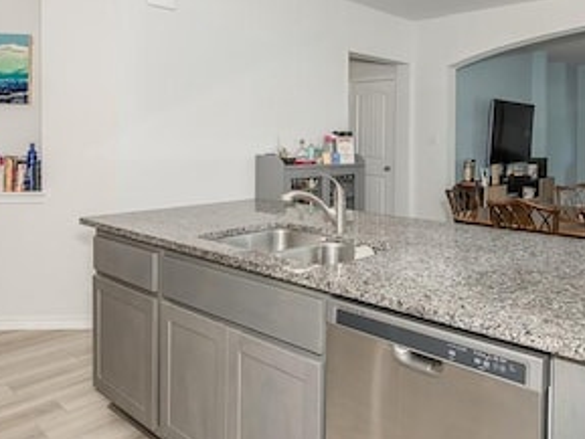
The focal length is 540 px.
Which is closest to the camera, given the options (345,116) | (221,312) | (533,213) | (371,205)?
(221,312)

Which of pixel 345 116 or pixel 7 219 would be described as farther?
pixel 345 116

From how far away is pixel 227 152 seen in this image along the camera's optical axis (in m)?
4.17

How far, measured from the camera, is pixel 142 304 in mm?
2395

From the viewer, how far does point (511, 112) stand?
6.76 metres

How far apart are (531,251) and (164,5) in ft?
9.58

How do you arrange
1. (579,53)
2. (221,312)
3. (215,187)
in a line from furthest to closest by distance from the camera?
(579,53)
(215,187)
(221,312)

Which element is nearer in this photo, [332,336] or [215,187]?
[332,336]

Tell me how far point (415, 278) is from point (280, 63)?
324 cm

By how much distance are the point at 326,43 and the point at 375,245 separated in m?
3.17

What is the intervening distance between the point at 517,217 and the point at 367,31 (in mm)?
2645

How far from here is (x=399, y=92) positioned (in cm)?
576

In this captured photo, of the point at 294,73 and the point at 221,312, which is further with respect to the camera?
the point at 294,73

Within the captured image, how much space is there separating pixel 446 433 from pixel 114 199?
2.82 meters

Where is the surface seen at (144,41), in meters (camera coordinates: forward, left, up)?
(3.59, 0.97, 1.20)

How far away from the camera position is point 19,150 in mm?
4067

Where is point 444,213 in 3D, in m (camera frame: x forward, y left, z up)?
(5.81, -1.69, 0.08)

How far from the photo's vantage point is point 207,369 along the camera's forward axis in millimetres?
2084

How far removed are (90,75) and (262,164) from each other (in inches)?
54.7

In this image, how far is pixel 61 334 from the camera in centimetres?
378

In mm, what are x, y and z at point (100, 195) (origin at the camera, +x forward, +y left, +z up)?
(3649, 1207, 187)

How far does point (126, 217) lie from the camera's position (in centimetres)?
285

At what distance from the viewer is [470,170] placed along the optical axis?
6118mm
